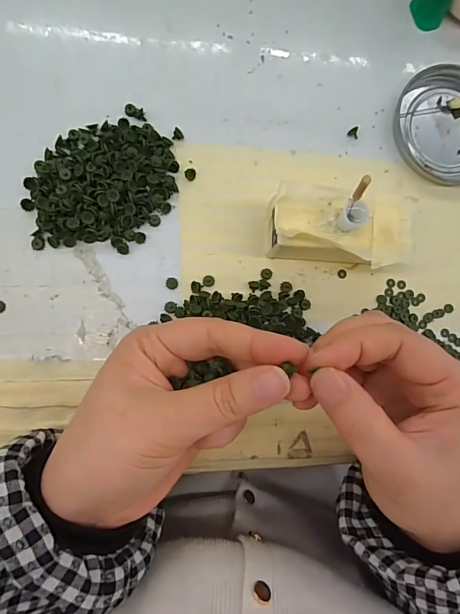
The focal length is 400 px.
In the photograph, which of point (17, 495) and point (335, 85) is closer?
point (17, 495)

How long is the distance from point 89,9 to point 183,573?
1.110ft

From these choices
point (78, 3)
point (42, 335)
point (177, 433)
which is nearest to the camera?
point (177, 433)

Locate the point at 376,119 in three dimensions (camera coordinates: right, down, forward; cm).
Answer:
(9.9, -12.5, 26.6)

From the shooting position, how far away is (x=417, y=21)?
0.913ft

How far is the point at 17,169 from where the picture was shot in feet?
0.791

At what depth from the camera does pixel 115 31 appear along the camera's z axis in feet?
0.850

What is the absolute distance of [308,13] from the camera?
27.1cm

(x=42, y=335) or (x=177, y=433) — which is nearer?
(x=177, y=433)

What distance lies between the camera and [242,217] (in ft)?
0.826

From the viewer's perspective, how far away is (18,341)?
0.232 m

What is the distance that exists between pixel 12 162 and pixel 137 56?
10.1cm

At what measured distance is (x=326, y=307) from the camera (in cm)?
25.0

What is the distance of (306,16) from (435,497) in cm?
29.9

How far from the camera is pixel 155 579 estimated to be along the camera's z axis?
20.6 cm

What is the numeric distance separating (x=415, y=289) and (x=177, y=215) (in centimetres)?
16.1

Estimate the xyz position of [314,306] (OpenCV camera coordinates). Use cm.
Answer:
(5.4, 0.0, 24.9)

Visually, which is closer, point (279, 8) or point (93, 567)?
point (93, 567)

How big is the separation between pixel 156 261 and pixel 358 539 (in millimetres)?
196

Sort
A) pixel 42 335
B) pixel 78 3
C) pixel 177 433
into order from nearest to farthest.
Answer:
pixel 177 433 → pixel 42 335 → pixel 78 3

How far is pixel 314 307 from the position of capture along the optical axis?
0.249m

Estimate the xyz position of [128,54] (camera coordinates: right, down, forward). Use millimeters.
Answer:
(-63, -156, 258)

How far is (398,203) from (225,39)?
0.510 feet
